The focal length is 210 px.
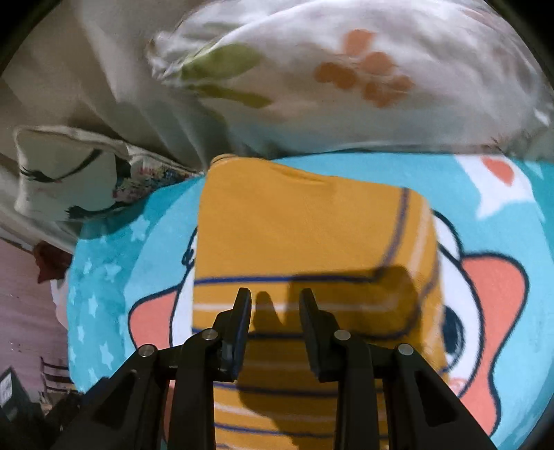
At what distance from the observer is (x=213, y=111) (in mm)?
197

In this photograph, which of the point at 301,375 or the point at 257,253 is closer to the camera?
the point at 301,375

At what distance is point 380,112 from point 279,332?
20.3 centimetres

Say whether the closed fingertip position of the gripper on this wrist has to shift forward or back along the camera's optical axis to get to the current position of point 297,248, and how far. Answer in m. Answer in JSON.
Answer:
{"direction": "forward", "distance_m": 0.040}

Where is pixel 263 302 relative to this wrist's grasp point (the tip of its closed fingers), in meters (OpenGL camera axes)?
(-0.009, -0.009, -0.018)

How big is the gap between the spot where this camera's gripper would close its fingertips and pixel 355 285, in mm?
54

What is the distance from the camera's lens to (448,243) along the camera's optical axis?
16.0cm

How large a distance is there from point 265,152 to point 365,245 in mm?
184

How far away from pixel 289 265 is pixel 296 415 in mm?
113

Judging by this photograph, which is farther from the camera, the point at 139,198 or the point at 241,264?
the point at 139,198

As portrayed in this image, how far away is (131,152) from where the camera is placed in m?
0.260

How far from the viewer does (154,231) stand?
294mm

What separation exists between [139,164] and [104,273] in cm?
22.5

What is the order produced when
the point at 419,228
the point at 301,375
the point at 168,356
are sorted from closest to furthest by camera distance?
the point at 168,356 → the point at 301,375 → the point at 419,228

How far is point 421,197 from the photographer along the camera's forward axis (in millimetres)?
156

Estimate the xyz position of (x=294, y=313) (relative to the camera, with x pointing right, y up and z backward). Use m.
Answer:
(0.013, -0.051, -0.137)

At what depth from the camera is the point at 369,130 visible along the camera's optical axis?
0.183 metres

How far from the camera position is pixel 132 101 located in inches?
7.40

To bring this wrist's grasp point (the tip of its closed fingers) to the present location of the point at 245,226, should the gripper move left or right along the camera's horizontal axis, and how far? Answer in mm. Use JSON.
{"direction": "left", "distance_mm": 27}

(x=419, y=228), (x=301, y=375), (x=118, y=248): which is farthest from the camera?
(x=118, y=248)

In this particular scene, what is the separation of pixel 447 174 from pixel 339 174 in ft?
0.437

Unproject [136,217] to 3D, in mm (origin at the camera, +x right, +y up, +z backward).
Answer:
(-248, 35, -323)

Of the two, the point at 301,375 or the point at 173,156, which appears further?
the point at 173,156

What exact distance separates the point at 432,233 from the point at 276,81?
7.00 inches

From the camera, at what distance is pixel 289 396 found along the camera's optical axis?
114mm

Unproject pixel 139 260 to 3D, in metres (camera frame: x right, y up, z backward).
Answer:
(-0.215, -0.036, -0.287)

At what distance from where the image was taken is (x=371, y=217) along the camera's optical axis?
0.158 meters
